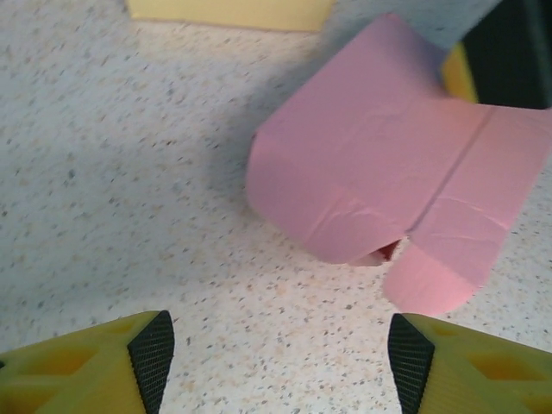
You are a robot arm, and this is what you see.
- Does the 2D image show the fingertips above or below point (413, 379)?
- Above
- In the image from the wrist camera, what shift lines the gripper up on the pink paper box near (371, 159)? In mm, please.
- 50 mm to the right, 11 mm up
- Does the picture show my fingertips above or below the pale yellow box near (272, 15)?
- Below
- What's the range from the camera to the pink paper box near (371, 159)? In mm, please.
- About 186 mm
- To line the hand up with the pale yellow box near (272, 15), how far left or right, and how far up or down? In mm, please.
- 8 mm to the left, 87 mm up
